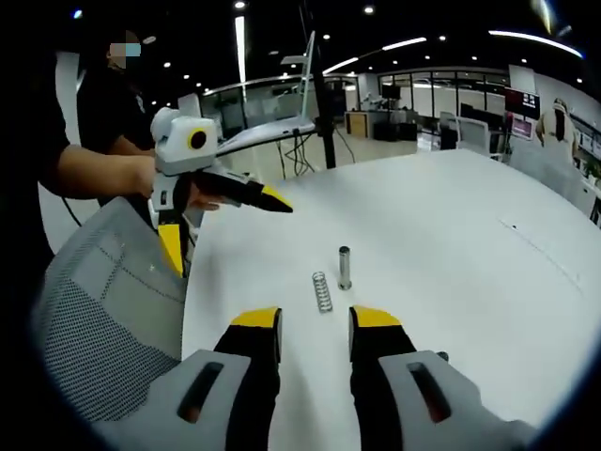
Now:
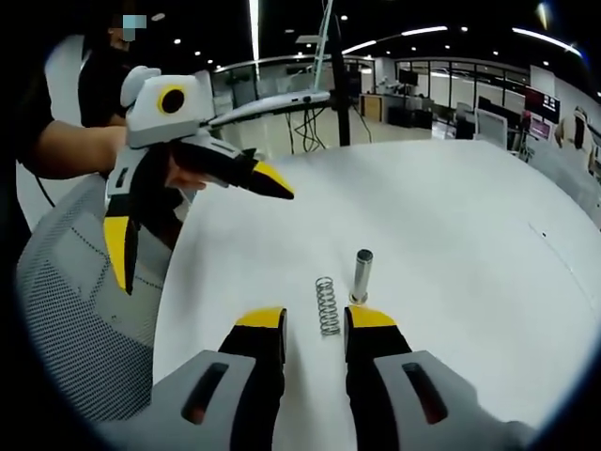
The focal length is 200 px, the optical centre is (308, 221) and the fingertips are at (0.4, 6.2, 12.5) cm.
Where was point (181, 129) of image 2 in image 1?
[204, 161]
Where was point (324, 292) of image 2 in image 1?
[319, 284]
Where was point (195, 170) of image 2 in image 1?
[213, 193]
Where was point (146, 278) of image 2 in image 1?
[163, 290]
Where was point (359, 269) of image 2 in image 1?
[341, 261]
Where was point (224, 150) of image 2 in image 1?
[237, 178]
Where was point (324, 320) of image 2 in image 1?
[321, 304]
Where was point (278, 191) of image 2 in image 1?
[280, 207]
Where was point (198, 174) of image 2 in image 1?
[214, 197]
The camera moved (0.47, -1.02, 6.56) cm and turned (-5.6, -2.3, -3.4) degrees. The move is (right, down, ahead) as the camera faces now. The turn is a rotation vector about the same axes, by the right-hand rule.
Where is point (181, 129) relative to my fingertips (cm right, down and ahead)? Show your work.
Match in image 1: (204, 161)
Lens distortion: too large to triangulate
Depth ≈ 14.7 cm
Right of the camera ≈ -12.1 cm
Down from the camera ≈ -8.8 cm
Offset = (right, down, depth) - fingertips = (-12.1, -8.8, 14.7) - (0.4, 6.2, 12.5) = (-12.5, -15.0, 2.2) cm
Between the fingers? no
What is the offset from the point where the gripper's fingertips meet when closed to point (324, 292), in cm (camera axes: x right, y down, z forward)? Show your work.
Match in image 1: (319, 284)
Lens distortion: small
Without the rotation = (319, 284) rotated by (5.6, 2.3, 3.4) degrees = (324, 264)
Parallax in y = 264 - 292 = -28 px
Pixels from centre = 264 - 221 = 43 px
Depth = (focal length × move down - pixels from centre × move ahead) / parallax = (200 × (-1.02) - 43 × 6.56) / (-28) = (-204 - 282.08) / (-28) = -486.08 / (-28) = 17.4 cm
Right of the camera ≈ 1.5 cm
Down from the camera ≈ 6.5 cm
Offset = (right, down, depth) - fingertips = (1.5, 6.5, 17.4) - (0.4, 6.2, 12.5) = (1.1, 0.3, 4.9) cm
Between the fingers? no
